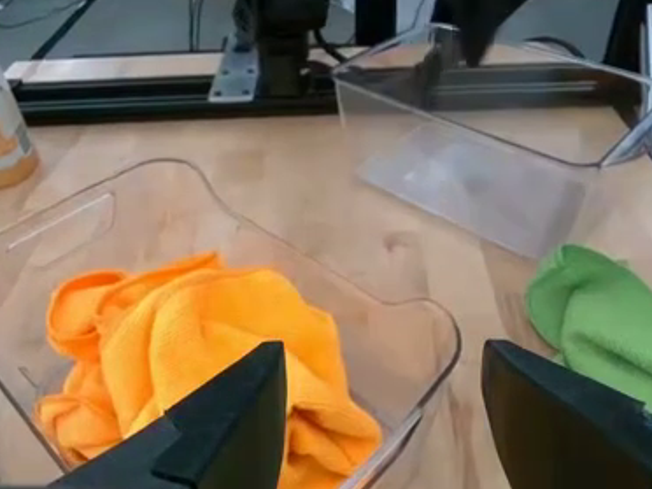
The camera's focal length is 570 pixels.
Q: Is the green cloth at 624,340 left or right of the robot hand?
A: right
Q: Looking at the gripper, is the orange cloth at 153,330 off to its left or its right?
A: left
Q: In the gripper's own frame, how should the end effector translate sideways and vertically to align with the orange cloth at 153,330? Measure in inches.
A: left: 4.0 in and down: 2.7 in
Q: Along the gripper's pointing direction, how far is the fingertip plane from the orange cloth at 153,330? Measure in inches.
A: 6.6 in
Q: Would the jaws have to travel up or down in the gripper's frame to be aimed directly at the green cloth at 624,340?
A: down
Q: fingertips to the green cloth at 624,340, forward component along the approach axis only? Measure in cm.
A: 20.4 cm
